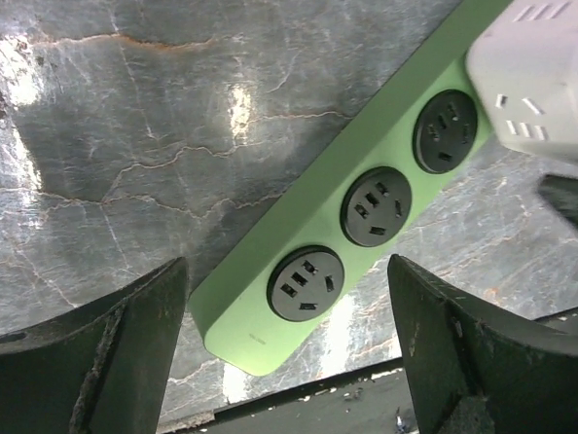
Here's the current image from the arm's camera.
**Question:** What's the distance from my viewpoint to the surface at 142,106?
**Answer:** roughly 14.1 cm

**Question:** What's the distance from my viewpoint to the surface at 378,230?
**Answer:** roughly 17.0 cm

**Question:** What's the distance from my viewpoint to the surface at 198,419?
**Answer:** roughly 20.7 cm

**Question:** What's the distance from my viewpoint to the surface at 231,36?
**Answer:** roughly 14.4 cm

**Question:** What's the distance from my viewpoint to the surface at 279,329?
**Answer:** roughly 16.9 cm

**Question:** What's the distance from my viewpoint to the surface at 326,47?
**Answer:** roughly 16.1 cm

